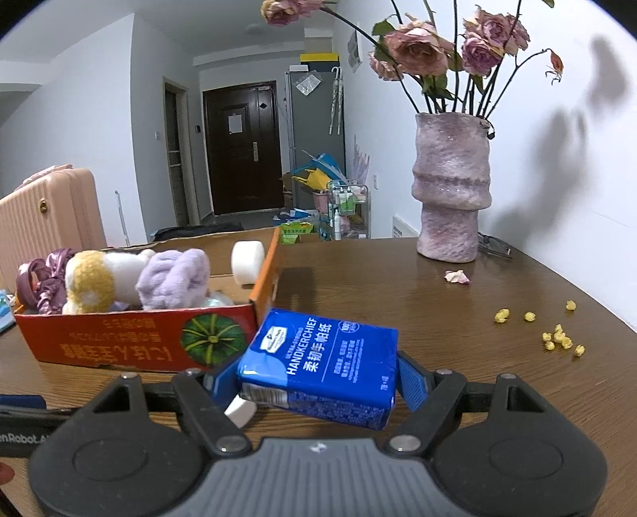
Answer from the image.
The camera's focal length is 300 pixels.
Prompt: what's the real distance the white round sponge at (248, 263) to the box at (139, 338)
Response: 18.6 cm

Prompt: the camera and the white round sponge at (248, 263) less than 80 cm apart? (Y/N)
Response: Y

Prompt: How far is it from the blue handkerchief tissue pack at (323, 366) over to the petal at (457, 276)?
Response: 32.9 cm

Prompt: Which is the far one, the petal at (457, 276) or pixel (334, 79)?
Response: pixel (334, 79)

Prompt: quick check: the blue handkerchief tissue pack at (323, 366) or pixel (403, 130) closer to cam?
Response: the blue handkerchief tissue pack at (323, 366)

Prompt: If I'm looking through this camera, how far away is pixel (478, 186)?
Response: 38.7 cm

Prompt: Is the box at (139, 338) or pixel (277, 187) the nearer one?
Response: the box at (139, 338)

